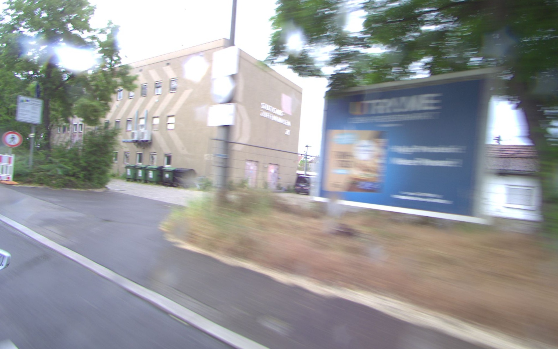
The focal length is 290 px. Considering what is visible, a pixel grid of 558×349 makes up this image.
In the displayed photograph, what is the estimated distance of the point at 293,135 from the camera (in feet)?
97.6

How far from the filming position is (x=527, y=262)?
393 cm

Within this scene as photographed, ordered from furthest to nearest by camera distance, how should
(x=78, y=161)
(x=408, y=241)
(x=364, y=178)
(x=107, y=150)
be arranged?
(x=107, y=150), (x=78, y=161), (x=364, y=178), (x=408, y=241)

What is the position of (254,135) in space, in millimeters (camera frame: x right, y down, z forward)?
(-2200, -3808, 24417)

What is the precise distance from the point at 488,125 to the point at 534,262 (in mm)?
2592

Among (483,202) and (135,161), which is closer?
(483,202)

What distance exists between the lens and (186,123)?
22.7 meters

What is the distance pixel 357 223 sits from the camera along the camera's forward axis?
6785mm

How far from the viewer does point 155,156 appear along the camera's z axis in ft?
82.2

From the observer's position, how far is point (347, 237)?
5.25 m

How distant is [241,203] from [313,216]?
2.17 meters

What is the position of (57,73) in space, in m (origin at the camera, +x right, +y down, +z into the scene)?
(-9.25, -4.34, 11.90)

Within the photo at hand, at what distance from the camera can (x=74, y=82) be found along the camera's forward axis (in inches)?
537

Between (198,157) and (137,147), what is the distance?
8.44m

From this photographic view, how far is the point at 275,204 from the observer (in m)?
7.08

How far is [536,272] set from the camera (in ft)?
12.2

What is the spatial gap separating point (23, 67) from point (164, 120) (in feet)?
43.2

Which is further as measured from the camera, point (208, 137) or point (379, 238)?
point (208, 137)

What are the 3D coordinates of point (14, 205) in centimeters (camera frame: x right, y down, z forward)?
(-665, 56, 719)

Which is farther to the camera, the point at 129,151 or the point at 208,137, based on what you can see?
the point at 129,151

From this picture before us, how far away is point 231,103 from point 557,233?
5931mm

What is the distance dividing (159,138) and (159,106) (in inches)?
107

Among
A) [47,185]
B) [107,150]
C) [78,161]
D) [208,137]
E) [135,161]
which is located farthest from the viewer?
[135,161]
